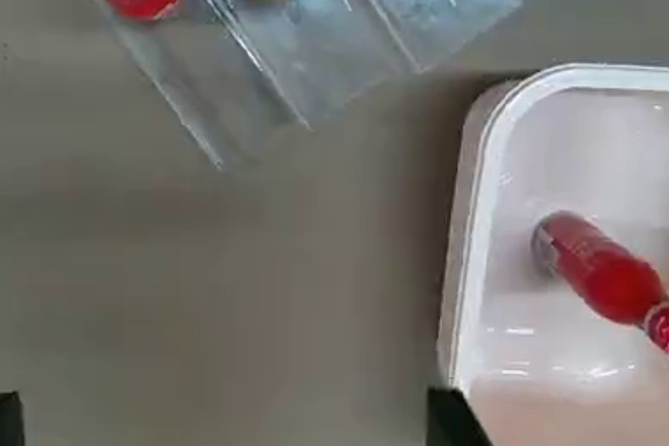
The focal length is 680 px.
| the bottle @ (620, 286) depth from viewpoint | 47.8 cm. |
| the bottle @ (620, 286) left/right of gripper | Right. |
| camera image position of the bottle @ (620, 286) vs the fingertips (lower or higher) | Higher. |
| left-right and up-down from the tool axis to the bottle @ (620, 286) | Right 25.6 cm; down 7.4 cm. |
